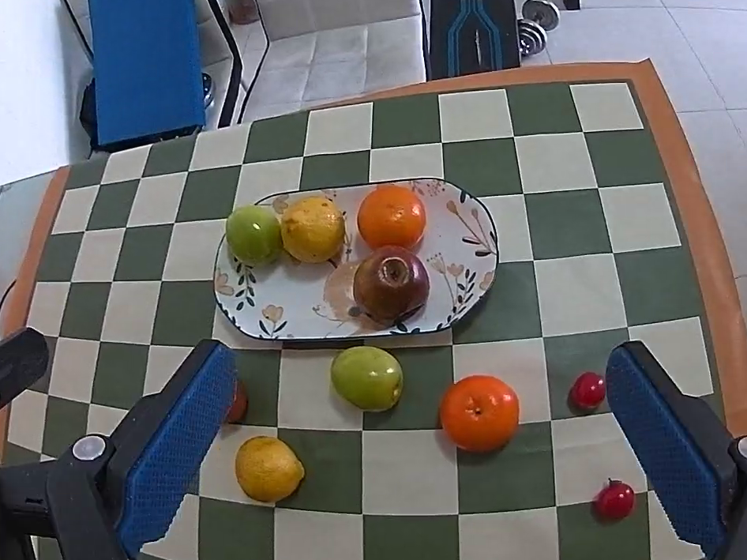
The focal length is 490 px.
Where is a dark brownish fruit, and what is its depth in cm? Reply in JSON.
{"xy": [392, 283], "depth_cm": 39.2}
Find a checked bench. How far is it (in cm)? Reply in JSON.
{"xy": [581, 163], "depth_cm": 50.4}
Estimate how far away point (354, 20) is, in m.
1.143
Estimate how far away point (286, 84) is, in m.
1.078
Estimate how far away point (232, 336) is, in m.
0.451
